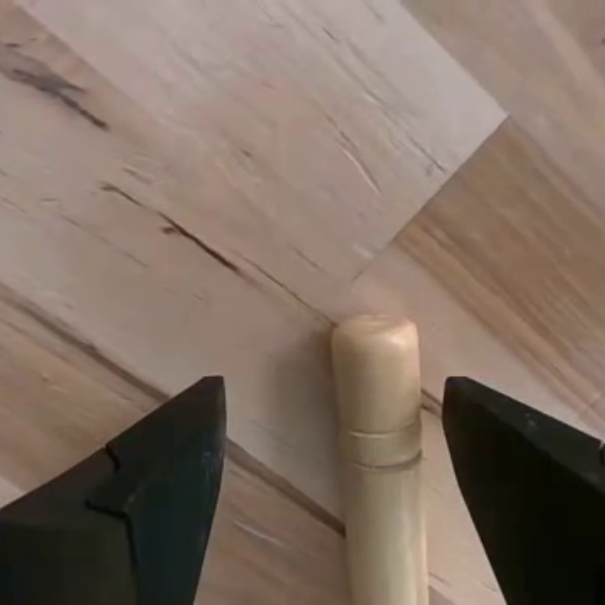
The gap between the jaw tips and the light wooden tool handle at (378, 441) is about 11 millimeters.
